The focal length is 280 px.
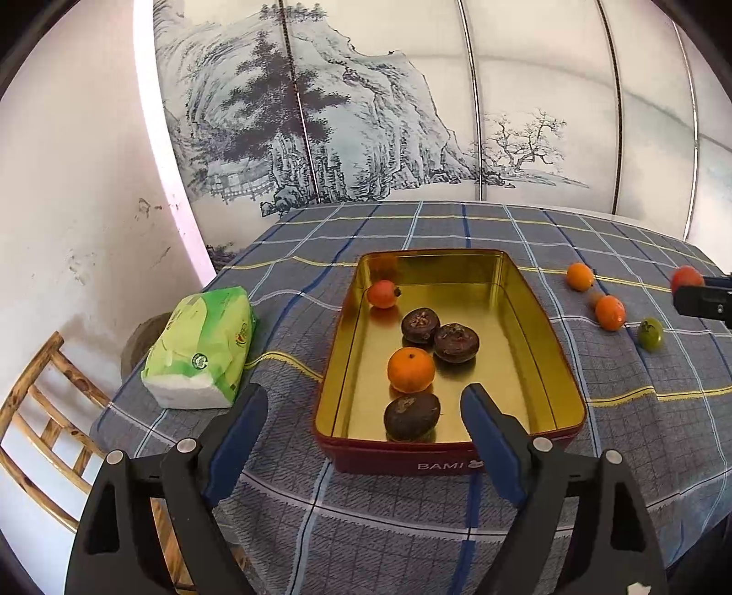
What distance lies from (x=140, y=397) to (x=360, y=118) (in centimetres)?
79.4

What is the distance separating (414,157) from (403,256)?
0.541 m

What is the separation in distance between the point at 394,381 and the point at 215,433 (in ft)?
0.524

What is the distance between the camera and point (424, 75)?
1.807 feet

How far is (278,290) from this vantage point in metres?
0.378

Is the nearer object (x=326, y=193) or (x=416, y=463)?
(x=416, y=463)

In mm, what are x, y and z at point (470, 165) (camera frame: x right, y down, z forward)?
(309, -420, 698)

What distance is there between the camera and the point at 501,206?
58.9 centimetres

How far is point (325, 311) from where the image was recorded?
1.065ft

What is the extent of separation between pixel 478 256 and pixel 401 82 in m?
0.611

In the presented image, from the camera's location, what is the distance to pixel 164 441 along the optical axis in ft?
0.650

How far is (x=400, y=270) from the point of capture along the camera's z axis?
13.30 inches

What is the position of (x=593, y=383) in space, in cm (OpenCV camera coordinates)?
(21.0, 6.6, 18.9)

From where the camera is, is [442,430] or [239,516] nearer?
[239,516]

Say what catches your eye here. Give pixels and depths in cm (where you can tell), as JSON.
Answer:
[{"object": "small red fruit", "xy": [383, 293], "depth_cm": 30.4}, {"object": "painted screen", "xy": [366, 114], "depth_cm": 64.0}, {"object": "green tissue pack", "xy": [201, 348], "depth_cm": 22.8}, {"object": "wooden chair", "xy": [62, 422]}, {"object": "gold-lined red tin", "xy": [547, 338], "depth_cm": 19.6}]

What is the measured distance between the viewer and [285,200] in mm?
820

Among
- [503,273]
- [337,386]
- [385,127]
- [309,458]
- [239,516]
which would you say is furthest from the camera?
[385,127]

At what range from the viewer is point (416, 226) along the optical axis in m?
0.522
